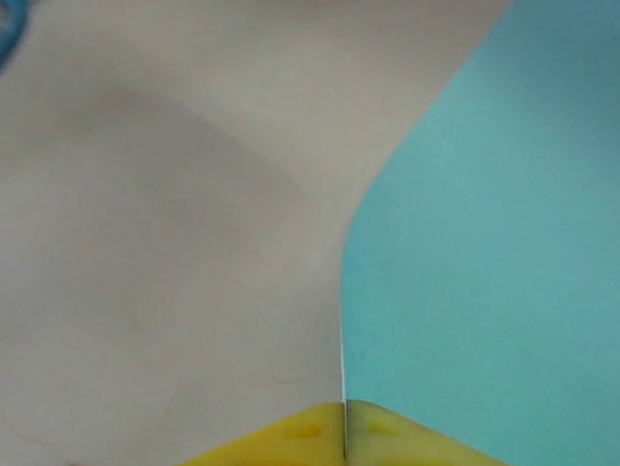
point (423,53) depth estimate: 7 in
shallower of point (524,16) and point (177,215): Point (524,16)
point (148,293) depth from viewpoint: 7 in
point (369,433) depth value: 3 in
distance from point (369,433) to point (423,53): 5 in
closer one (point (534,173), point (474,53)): Point (534,173)
